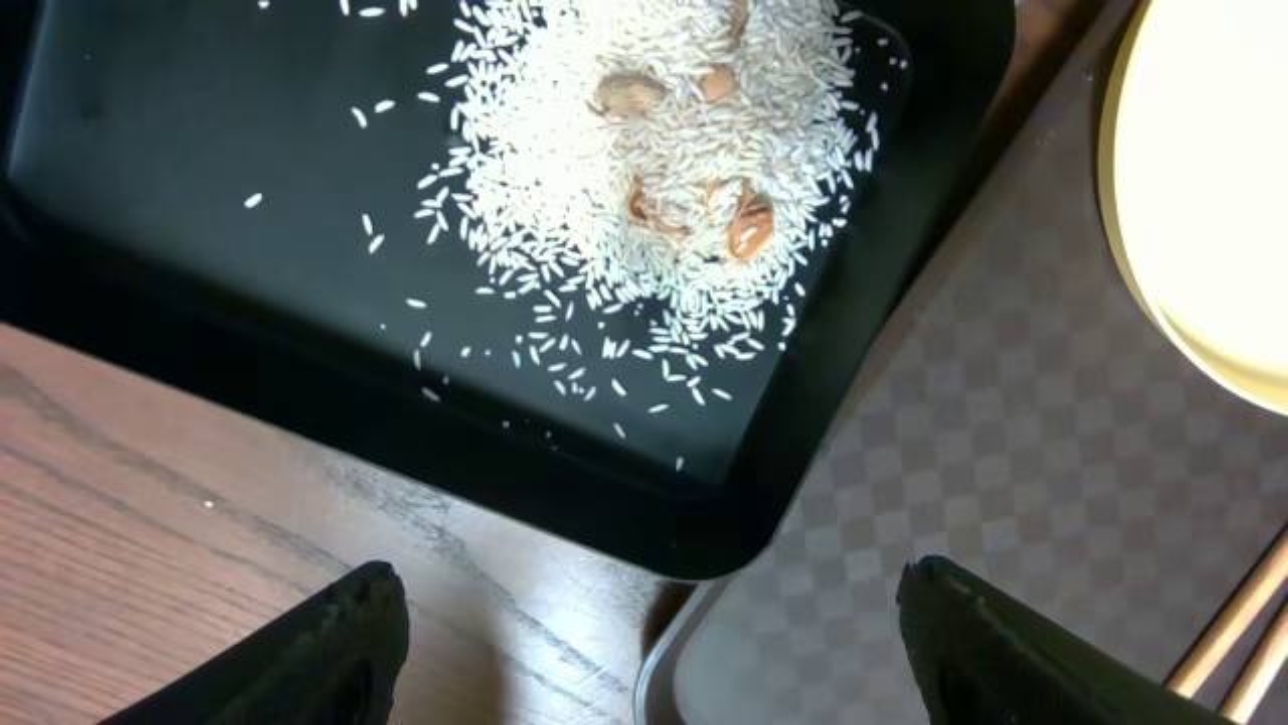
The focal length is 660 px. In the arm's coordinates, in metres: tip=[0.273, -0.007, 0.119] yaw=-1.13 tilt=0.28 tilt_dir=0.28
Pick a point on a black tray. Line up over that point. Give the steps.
Black tray: at (176, 101)
Spot straight below the gripper: (629, 396)
Error right in the picture ≈ -0.138 m
Error up in the picture ≈ 0.092 m
Picture right, in the arm's axes = (cos(yaw), sin(yaw)) = (cos(-1.13), sin(-1.13)) = (0.427, -0.904)
Picture up, in the arm's axes = (-sin(yaw), cos(yaw)) = (0.904, 0.427)
Move = error right · picture right + error up · picture up = -0.138 · (0.427, -0.904) + 0.092 · (0.904, 0.427) = (0.024, 0.164) m
New position = tip + move = (0.273, -0.007) + (0.024, 0.164) = (0.297, 0.157) m
Length of the move = √(0.024² + 0.164²) = 0.166 m
Lined up before moving (within 0.02 m)? 0.166 ≥ 0.02, so no
